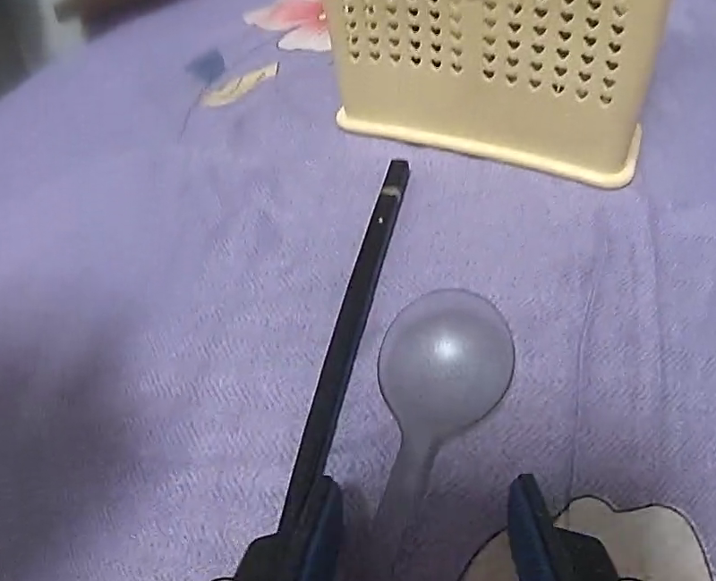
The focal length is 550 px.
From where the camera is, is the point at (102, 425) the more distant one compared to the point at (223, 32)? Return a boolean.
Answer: False
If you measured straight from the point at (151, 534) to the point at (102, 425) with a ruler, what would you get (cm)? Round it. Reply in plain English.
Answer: ~4cm
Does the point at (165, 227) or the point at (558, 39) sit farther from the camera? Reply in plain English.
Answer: The point at (165, 227), by depth.
